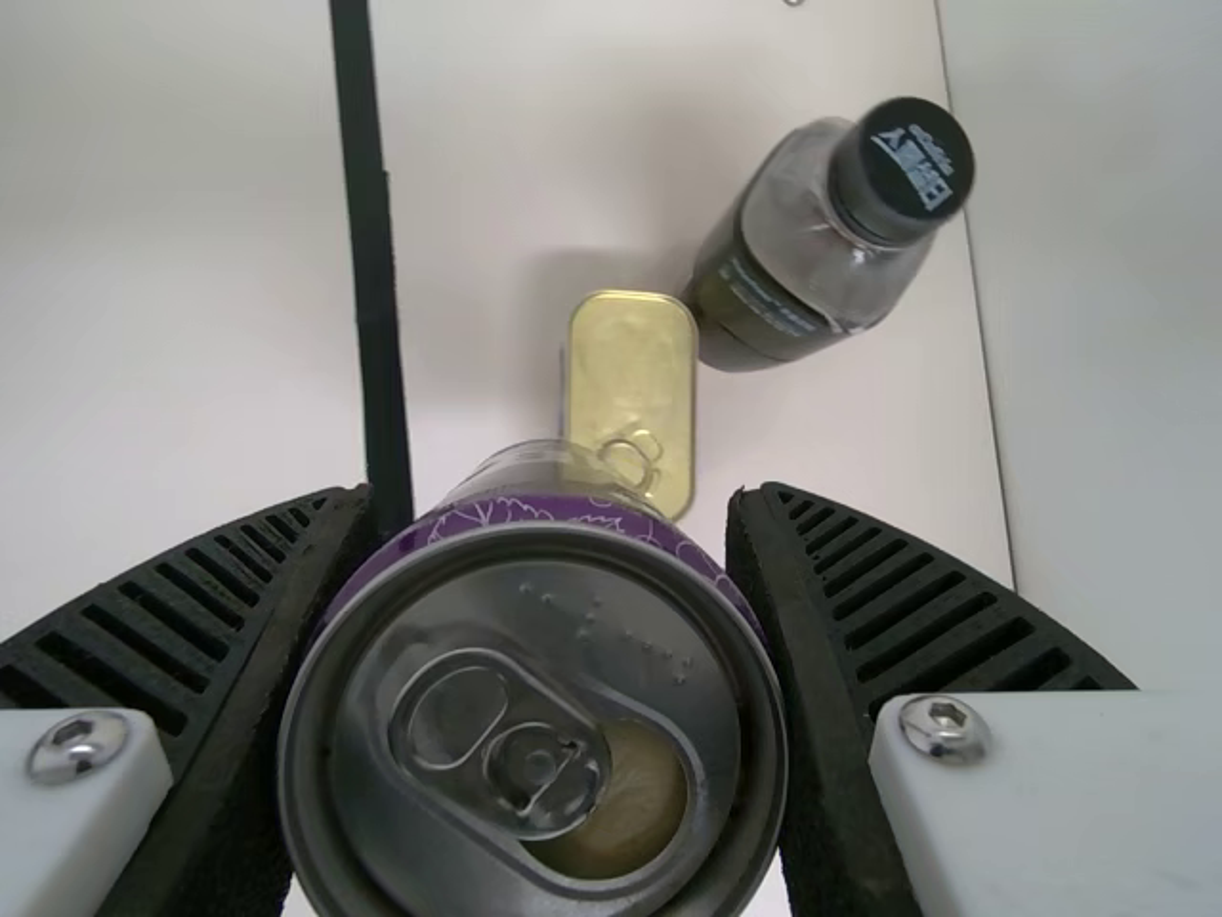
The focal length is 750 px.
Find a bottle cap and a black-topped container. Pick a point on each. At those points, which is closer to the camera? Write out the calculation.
Bottle cap: pixel (905, 163), depth ≈ 21.4 cm
Black-topped container: pixel (816, 249), depth ≈ 24.3 cm
Comparison: 21.4 < 24.3
Answer: bottle cap
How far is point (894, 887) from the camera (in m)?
0.057
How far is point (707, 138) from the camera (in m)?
0.383
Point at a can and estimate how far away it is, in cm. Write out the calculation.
Pixel: (537, 721)
Edge pixels: (298, 679), (774, 679)
Size in the image = 774 - 298 = 476 px
Physical size ≈ 5.1 cm
Distance = focal length · physical size / size in the image = 750 · 5.1 / 476 = 8.0 cm
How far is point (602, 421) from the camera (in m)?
0.313
